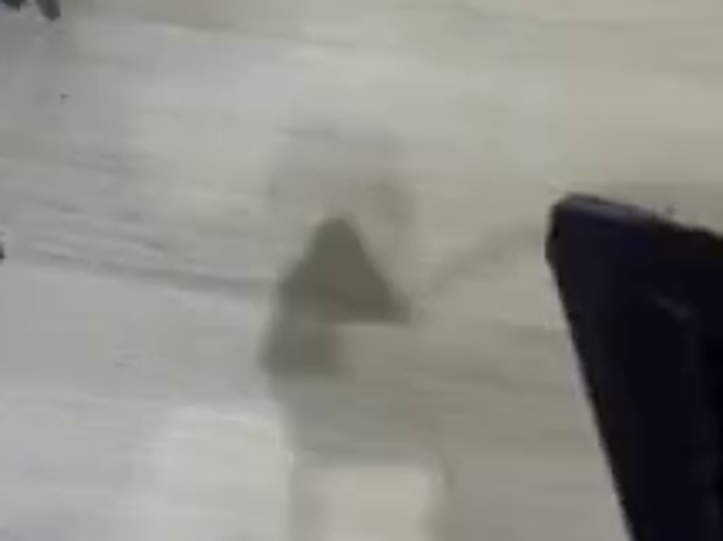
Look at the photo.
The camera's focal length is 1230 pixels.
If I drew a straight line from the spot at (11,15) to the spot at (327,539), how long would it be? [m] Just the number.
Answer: 0.214
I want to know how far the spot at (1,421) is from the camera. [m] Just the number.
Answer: 0.430
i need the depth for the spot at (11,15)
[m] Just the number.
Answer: 0.429
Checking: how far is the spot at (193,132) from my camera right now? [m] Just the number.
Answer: 0.423
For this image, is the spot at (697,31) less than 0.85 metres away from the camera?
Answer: Yes
